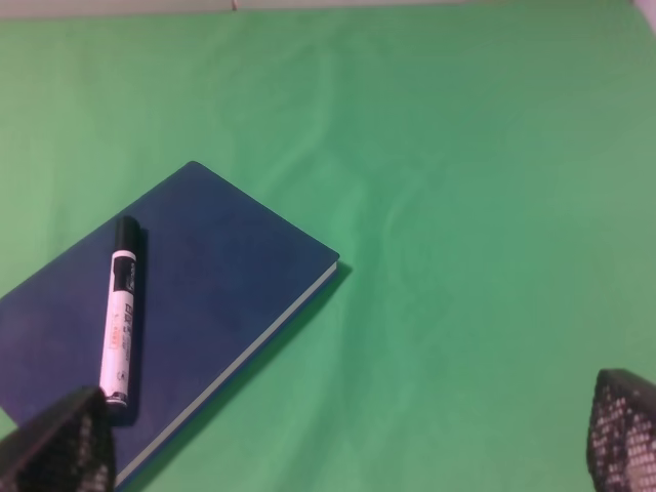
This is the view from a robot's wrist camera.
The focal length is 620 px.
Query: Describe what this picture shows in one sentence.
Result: A white marker with a black cap lies on a dark blue notebook on a green surface, with the gripper's dark speckled fingers at the lower edges of the view.
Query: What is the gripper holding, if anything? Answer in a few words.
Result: nothing, it is empty
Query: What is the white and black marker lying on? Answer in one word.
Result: notebook
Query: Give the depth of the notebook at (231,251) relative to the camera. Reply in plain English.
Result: From where the picture was taken, the notebook at (231,251) is about 438 millimeters away.
